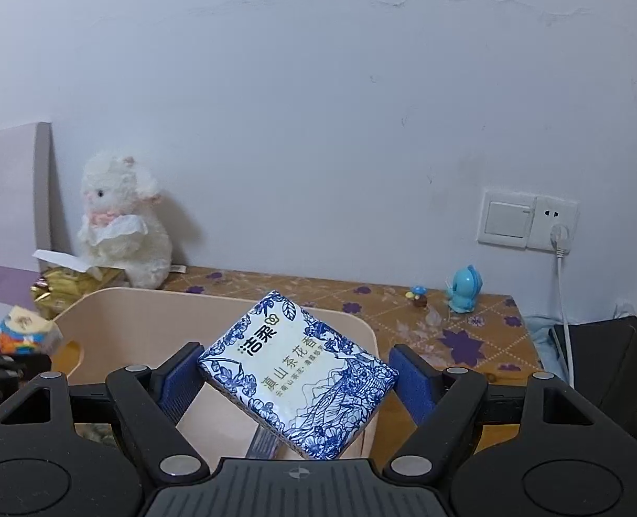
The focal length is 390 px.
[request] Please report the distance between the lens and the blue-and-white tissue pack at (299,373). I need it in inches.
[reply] 4.8 inches
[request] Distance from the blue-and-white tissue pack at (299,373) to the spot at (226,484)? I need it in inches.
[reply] 2.7 inches
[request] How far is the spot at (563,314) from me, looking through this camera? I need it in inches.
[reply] 24.1 inches
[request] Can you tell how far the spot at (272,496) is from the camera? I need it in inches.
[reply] 2.0 inches
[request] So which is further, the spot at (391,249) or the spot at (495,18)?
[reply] the spot at (391,249)
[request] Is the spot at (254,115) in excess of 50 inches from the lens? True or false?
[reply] false
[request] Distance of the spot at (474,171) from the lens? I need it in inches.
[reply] 21.7 inches
